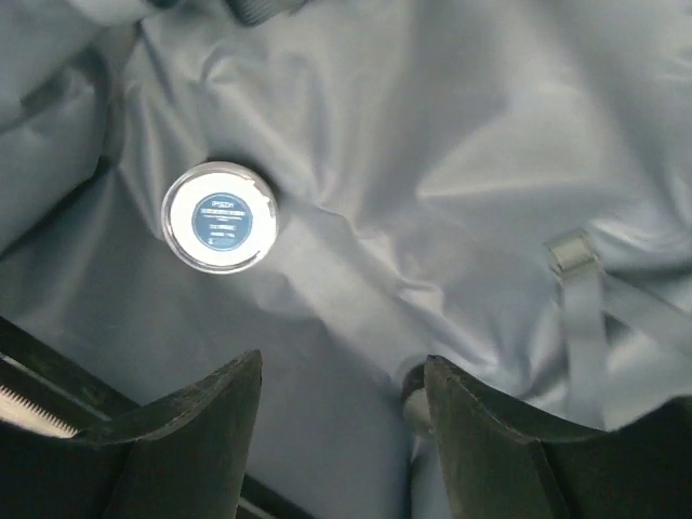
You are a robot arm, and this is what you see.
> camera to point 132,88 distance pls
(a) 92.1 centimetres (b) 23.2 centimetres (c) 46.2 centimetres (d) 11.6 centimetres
(b) 23.2 centimetres
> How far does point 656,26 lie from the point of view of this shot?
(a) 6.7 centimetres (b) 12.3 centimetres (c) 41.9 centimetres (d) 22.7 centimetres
(d) 22.7 centimetres
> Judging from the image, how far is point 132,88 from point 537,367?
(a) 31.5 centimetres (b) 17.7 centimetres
(a) 31.5 centimetres
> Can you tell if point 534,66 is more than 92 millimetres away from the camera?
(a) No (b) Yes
(b) Yes
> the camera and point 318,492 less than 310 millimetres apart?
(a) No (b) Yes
(b) Yes
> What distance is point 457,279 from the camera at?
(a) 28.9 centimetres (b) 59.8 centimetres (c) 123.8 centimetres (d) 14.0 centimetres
(a) 28.9 centimetres
